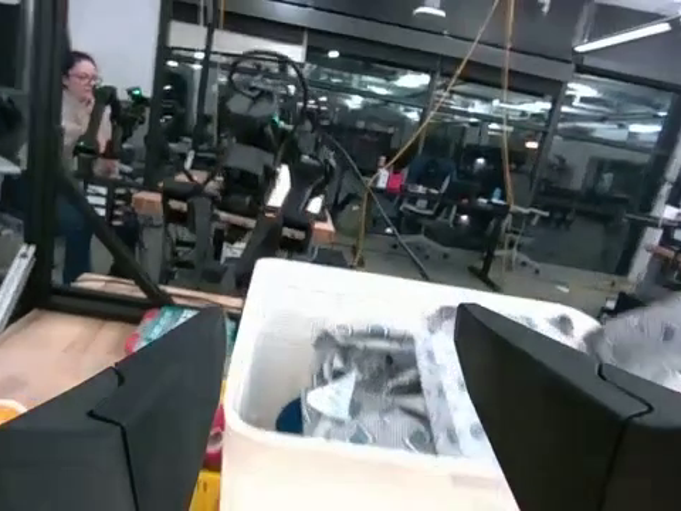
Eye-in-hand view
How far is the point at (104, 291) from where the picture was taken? Roughly 78.8 cm from the viewpoint.
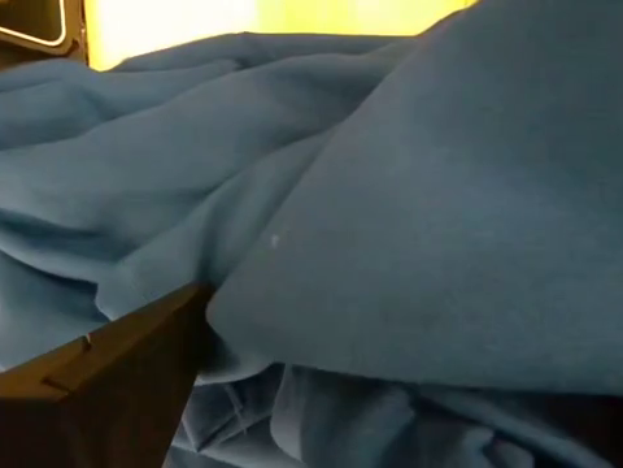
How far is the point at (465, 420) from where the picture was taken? Roughly 8.0 cm from the viewpoint.
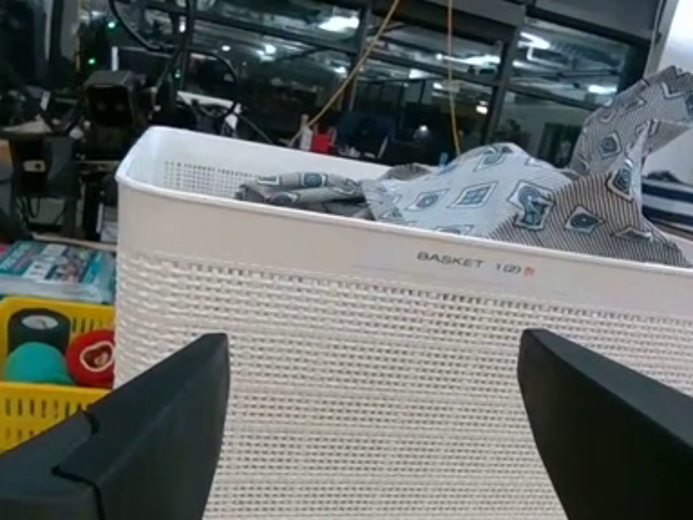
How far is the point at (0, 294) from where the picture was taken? Roughly 54.6 cm from the viewpoint.
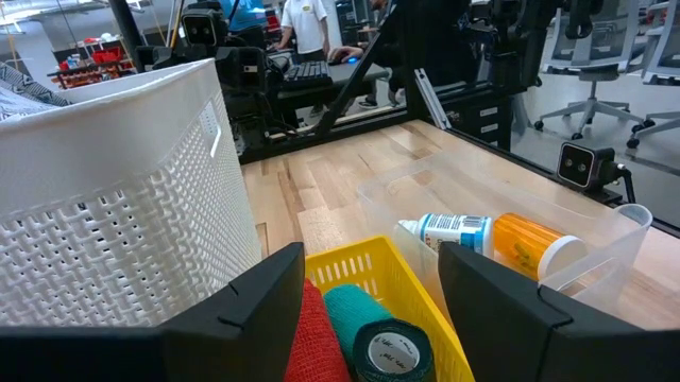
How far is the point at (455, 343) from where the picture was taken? Roughly 19.4 cm from the viewpoint.
